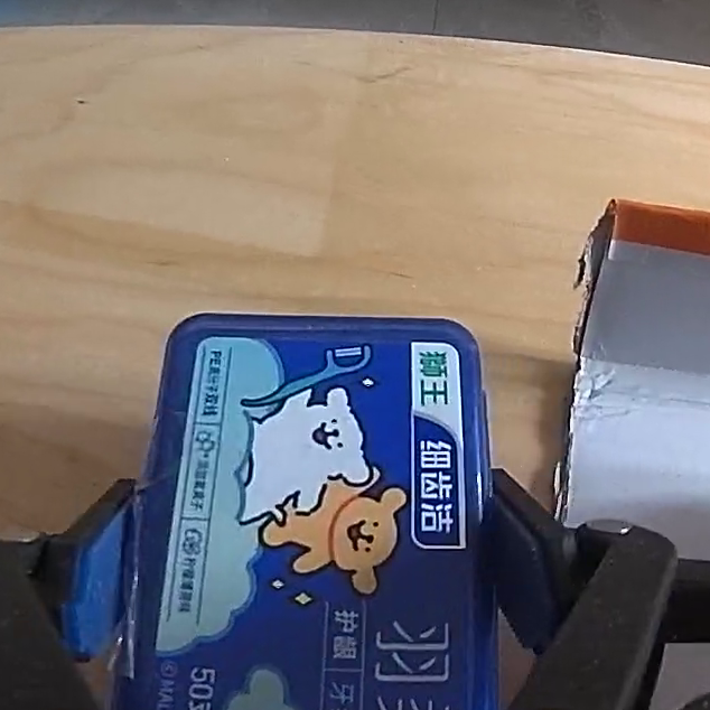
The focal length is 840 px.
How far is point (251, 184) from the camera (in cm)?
24.5
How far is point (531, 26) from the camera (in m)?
0.986
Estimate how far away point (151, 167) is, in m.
0.254
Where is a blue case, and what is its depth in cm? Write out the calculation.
Pixel: (309, 578)
Edges: (134, 526), (482, 527)
Apparent span = sqrt((482 - 134)**2 + (527 - 526)**2) = 348 px
Actual span ~ 4.8 cm
Depth = focal length * actual span / apparent span = 840 * 4.8 / 348 = 11.6 cm
